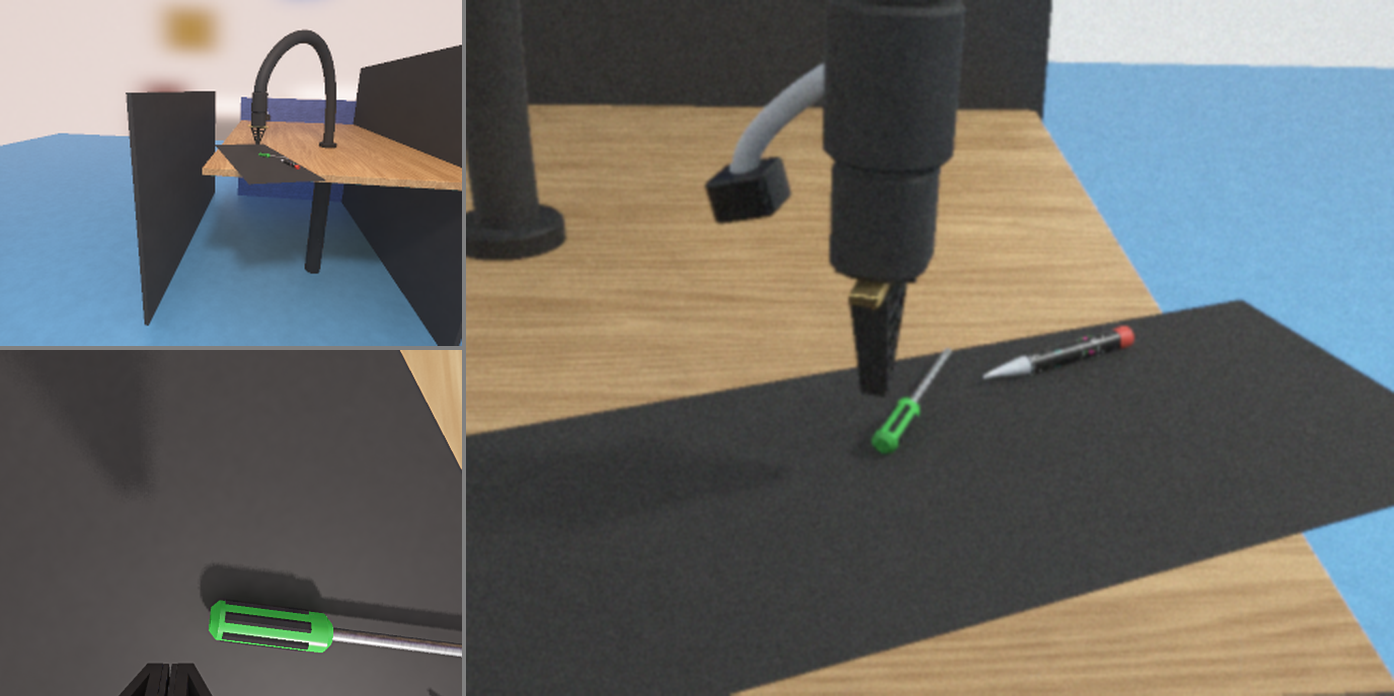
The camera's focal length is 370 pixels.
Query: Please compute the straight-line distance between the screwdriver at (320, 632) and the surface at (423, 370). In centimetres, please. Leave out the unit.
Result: 10.4
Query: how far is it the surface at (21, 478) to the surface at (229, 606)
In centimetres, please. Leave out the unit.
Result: 9.5
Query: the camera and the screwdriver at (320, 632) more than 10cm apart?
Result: yes
